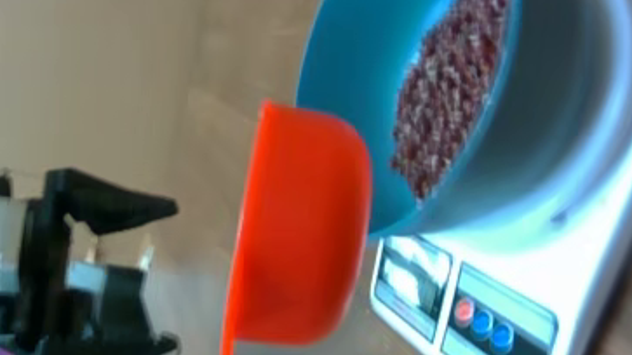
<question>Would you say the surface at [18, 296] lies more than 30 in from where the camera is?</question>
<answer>no</answer>
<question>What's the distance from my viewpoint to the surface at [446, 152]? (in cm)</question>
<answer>It's roughly 30 cm from the lens.</answer>
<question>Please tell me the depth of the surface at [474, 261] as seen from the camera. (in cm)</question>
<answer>The surface at [474, 261] sits about 31 cm away.</answer>
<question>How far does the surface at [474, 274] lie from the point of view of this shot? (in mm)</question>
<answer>Depth: 306 mm.</answer>
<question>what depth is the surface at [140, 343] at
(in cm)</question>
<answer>32 cm.</answer>
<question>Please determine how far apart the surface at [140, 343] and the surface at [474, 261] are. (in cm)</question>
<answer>Around 19 cm.</answer>
